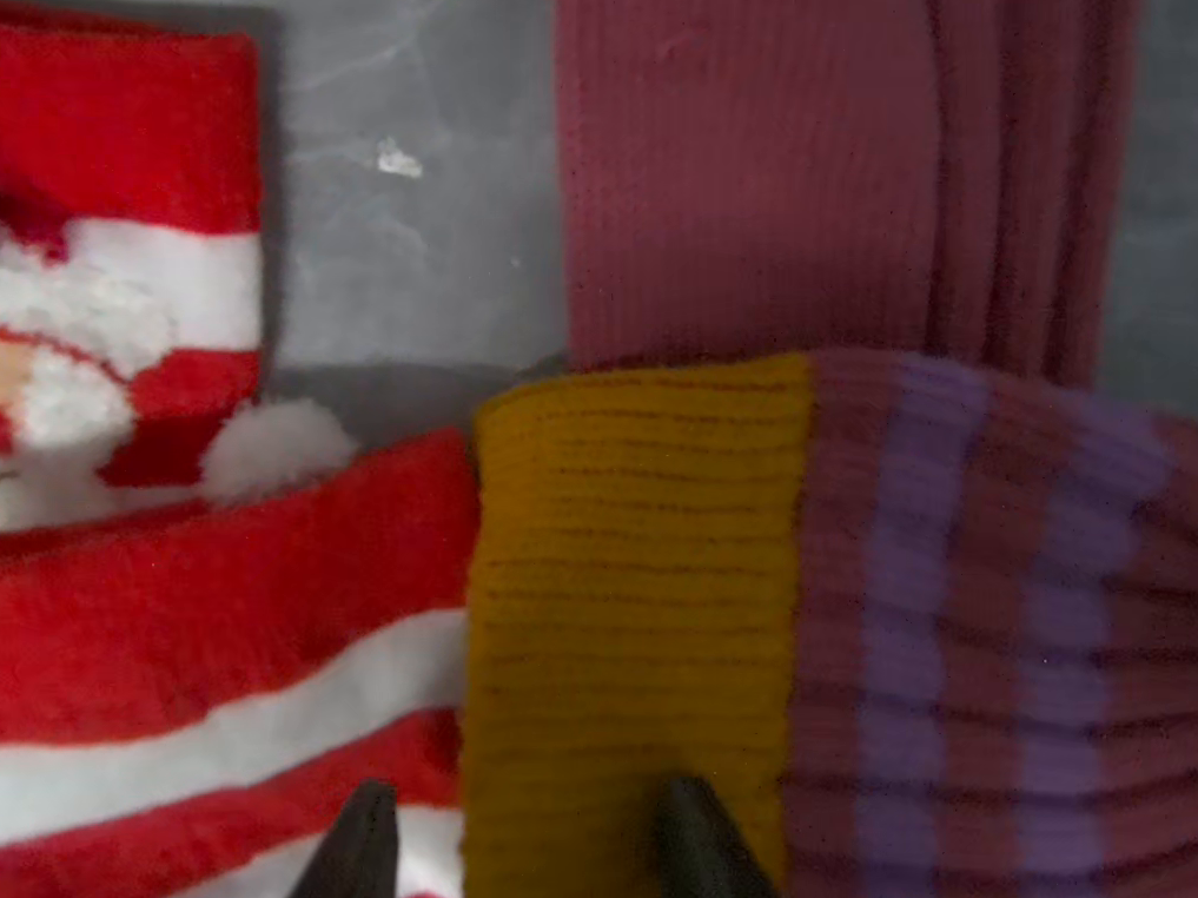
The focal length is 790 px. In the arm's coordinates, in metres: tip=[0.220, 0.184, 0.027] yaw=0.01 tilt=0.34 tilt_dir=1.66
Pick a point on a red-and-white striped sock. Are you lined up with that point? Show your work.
Red-and-white striped sock: at (99, 735)
Going straight down, the gripper lands at: (513, 822)
Gap right in the picture ≈ -0.048 m
Gap up in the picture ≈ 0.011 m
Picture right, in the arm's axes = (cos(yaw), sin(yaw)) = (cos(0.01), sin(0.01)) = (1.000, 0.010)
Picture up, in the arm's axes = (-sin(yaw), cos(yaw)) = (-0.010, 1.000)
Move = gap right × picture right + gap up × picture up = -0.048 × (1.000, 0.010) + 0.011 × (-0.010, 1.000) = (-0.048, 0.011) m
New position = tip + move = (0.220, 0.184) + (-0.048, 0.011) = (0.172, 0.195) m
Length of the move = √((-0.048)² + 0.011²) = 0.049 m
Lined up (within 0.02 m)? 0.049 ≥ 0.02, so no
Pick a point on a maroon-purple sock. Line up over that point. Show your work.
Maroon-purple sock: at (1117, 686)
Going straight down, the gripper lands at: (513, 822)
Gap right in the picture ≈ 0.073 m
Gap up in the picture ≈ 0.014 m
Picture right, in the arm's axes = (cos(yaw), sin(yaw)) = (cos(0.01), sin(0.01)) = (1.000, 0.010)
Picture up, in the arm's axes = (-sin(yaw), cos(yaw)) = (-0.010, 1.000)
Move = gap right × picture right + gap up × picture up = 0.073 × (1.000, 0.010) + 0.014 × (-0.010, 1.000) = (0.073, 0.015) m
New position = tip + move = (0.220, 0.184) + (0.073, 0.015) = (0.293, 0.199) m
Length of the move = √(0.073² + 0.015²) = 0.075 m
Lined up before the move (within 0.02 m)? 0.075 ≥ 0.02, so no
